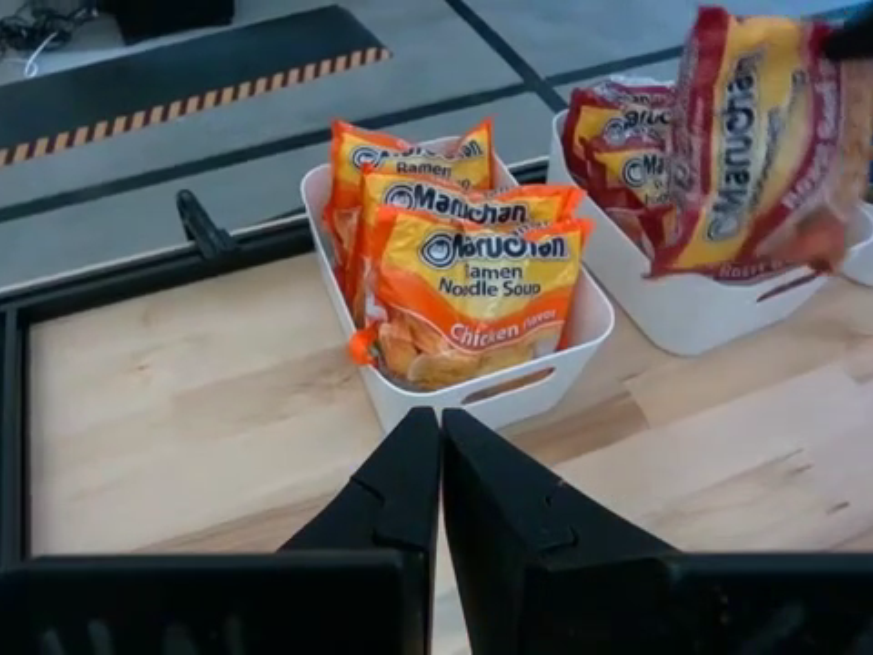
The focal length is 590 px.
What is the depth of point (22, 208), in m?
1.563
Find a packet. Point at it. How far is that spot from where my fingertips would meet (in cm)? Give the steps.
Where the fingertips would meet: pixel (438, 436), depth ≈ 11.0 cm
Packet: pixel (470, 284), depth ≈ 32.4 cm
Forward = object depth − fingertip depth = 32.4 − 11.0 = 21.4 cm
Right of the fingertips ≈ 3.7 cm
Down from the fingertips ≈ -4.6 cm
Total distance = √(forward² + right² + down²) = √(21.4² + 3.7² + (-4.6)²) = 22.2 cm
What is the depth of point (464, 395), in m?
0.328
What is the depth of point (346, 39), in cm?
204.0
